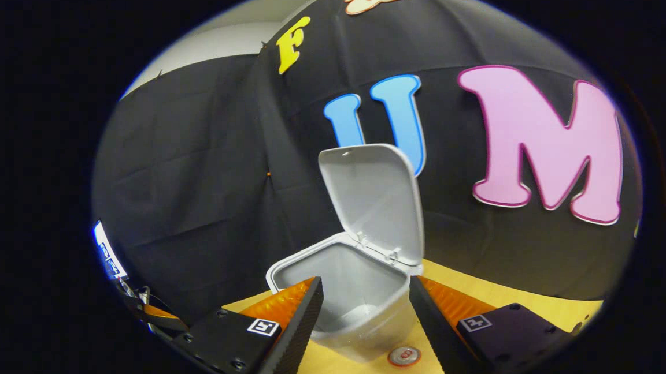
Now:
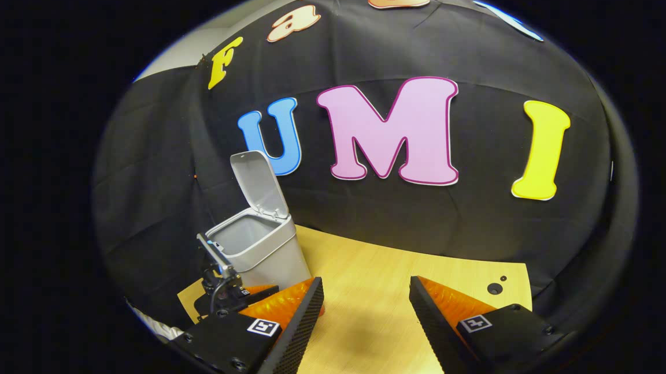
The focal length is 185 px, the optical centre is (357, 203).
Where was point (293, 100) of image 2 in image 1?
[414, 78]
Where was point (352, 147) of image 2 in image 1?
[518, 159]
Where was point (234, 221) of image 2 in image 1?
[321, 249]
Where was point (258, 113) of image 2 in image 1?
[355, 97]
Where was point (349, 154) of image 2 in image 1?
[510, 169]
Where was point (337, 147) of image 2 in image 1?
[493, 155]
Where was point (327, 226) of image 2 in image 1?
[438, 257]
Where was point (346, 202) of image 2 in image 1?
[481, 235]
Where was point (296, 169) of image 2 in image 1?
hidden
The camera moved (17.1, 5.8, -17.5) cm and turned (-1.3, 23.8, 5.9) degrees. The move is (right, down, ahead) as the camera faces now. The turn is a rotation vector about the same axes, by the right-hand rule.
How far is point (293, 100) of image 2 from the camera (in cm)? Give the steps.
In image 1: (414, 78)
Lens distortion: too large to triangulate
Depth ≈ 48.5 cm
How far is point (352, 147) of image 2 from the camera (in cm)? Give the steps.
In image 1: (518, 159)
Lens distortion: too large to triangulate
Depth ≈ 49.6 cm
